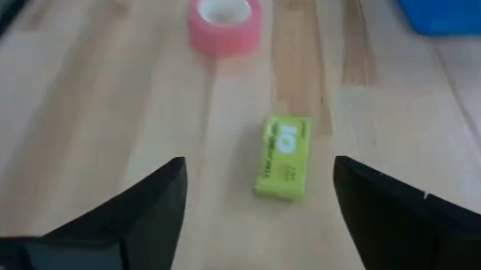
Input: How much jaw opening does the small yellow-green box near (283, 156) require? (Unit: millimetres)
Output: I'd say 27 millimetres.
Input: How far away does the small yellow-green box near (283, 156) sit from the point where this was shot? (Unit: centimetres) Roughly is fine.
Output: Approximately 19 centimetres.
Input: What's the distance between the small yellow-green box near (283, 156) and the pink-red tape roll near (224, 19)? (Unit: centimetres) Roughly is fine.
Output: Estimated: 13 centimetres.
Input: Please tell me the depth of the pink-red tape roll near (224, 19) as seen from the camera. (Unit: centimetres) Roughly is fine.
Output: Estimated at 26 centimetres.
